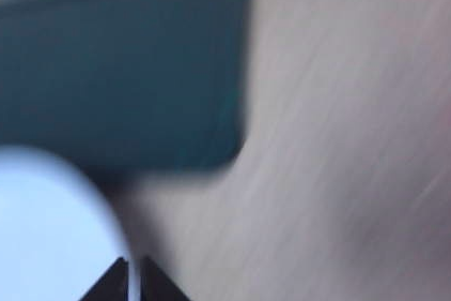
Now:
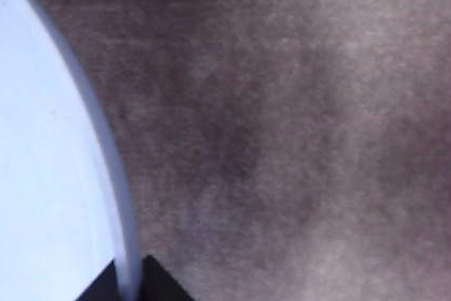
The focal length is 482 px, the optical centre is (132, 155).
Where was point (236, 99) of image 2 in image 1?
hidden
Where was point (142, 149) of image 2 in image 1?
out of view
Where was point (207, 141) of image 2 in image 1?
out of view
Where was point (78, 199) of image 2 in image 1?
out of view
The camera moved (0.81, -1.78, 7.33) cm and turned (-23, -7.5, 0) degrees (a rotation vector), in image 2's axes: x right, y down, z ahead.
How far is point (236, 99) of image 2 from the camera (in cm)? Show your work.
Match in image 1: hidden, so can't triangulate
Depth by eye ≈ 17.1 cm
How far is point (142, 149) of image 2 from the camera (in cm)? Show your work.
Match in image 1: out of view, so can't triangulate
Depth by eye ≈ 19.2 cm
